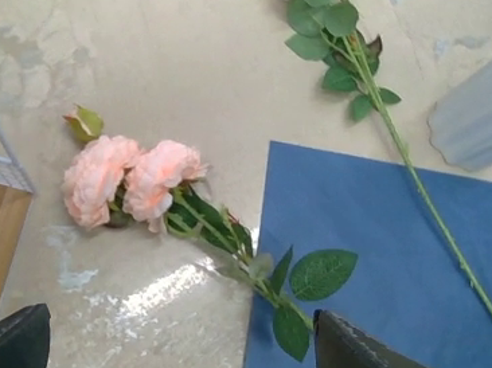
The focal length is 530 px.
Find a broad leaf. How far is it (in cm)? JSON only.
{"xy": [324, 270], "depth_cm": 37.3}
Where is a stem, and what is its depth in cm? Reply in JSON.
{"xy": [354, 53], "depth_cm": 49.5}
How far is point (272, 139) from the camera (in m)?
0.485
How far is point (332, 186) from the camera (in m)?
0.484
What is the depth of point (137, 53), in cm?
48.0
